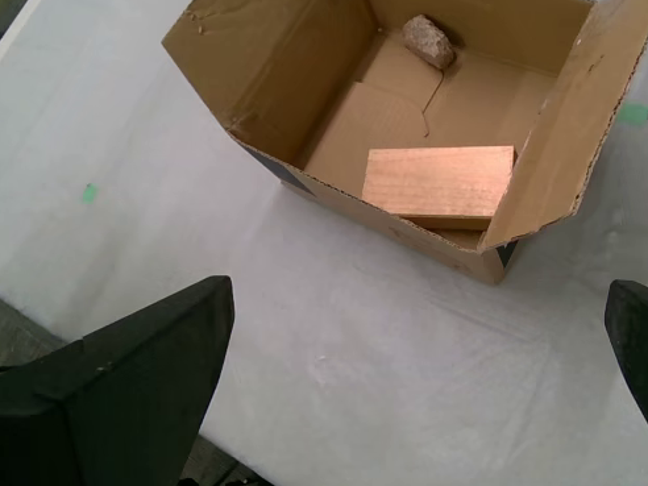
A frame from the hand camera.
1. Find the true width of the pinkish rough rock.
3.2 cm
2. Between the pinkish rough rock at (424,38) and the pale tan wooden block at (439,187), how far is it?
16.0 cm
